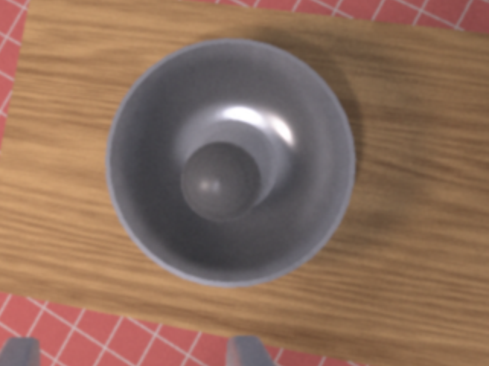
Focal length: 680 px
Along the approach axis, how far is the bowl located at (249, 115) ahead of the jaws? about 33.7 cm
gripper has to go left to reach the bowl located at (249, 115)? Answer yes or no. no
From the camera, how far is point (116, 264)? about 47.7 cm
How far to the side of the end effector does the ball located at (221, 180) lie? right 5.1 cm
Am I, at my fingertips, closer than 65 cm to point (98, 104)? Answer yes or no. yes
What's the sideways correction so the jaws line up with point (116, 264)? left 1.6 cm
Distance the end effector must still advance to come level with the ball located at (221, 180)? about 27.1 cm
